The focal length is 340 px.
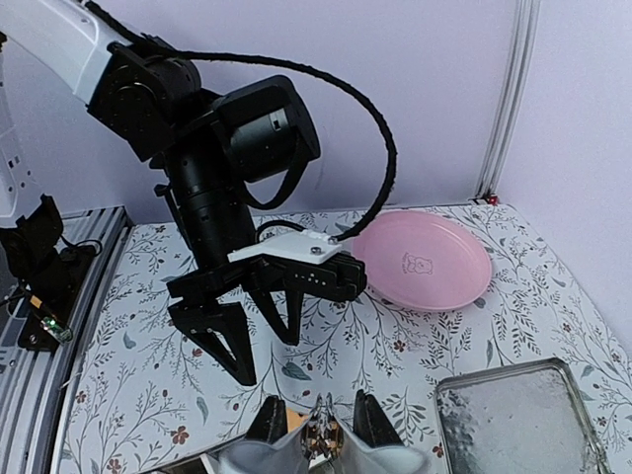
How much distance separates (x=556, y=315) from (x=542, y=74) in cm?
39.8

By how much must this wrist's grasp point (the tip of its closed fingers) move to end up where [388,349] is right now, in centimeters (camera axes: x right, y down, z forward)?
(7.8, 7.4, 26.0)

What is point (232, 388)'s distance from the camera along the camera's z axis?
0.311m

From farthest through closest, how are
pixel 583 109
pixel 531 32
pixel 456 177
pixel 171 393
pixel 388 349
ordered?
pixel 456 177
pixel 531 32
pixel 583 109
pixel 388 349
pixel 171 393

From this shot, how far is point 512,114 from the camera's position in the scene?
0.538 meters

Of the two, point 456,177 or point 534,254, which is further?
point 456,177

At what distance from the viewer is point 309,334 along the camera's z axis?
0.368 m

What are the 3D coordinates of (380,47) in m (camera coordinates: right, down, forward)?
(0.099, -0.292, 0.462)

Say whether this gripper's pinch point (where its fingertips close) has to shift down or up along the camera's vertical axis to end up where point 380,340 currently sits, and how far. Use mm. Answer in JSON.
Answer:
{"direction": "down", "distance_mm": 66}

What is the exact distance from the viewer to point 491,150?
1.964 ft

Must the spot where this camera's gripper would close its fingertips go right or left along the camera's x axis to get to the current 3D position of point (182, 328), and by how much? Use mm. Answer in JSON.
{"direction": "left", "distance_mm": 106}

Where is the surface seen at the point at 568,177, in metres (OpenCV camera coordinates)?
(0.408, -0.094, 0.436)

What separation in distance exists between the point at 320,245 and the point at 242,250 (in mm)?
57

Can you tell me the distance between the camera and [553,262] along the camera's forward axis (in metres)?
0.464

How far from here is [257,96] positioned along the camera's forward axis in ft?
0.708

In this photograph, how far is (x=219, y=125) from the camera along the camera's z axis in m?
0.226

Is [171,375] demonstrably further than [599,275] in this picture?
No

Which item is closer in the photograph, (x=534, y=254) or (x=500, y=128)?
(x=534, y=254)

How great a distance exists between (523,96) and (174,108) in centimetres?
59.0

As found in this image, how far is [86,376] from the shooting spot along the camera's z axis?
0.298m

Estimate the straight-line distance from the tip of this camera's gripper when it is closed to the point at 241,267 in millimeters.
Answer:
159

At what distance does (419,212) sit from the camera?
51.8 centimetres

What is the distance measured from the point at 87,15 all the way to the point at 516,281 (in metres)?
0.579

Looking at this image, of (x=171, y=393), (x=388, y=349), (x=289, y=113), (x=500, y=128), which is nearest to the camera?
(x=289, y=113)

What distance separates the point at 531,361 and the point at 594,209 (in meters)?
0.259

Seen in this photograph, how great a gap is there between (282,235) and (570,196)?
47.8 centimetres

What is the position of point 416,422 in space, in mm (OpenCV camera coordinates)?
(96, 182, 284)
